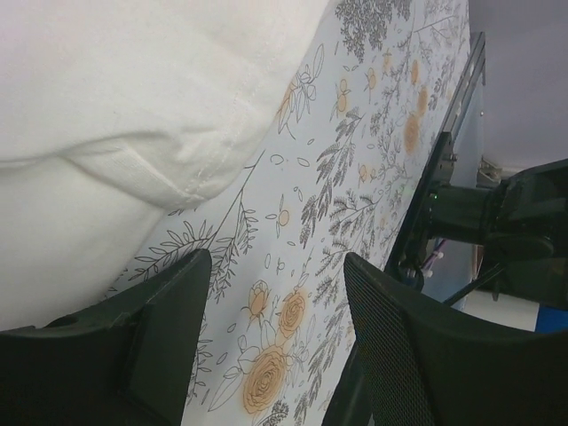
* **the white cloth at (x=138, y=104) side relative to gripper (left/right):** Left.
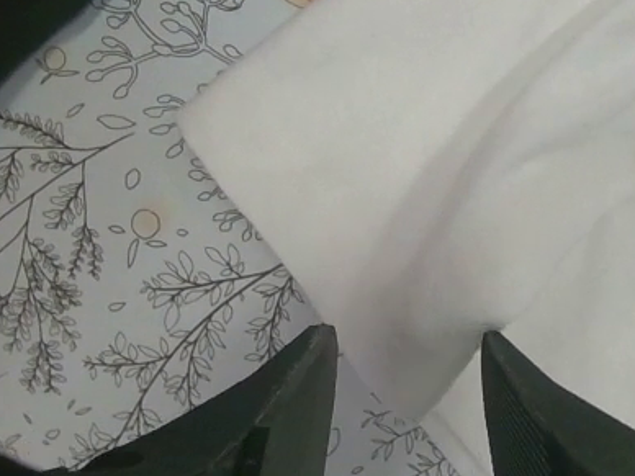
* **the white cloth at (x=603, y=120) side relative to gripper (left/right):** Right.
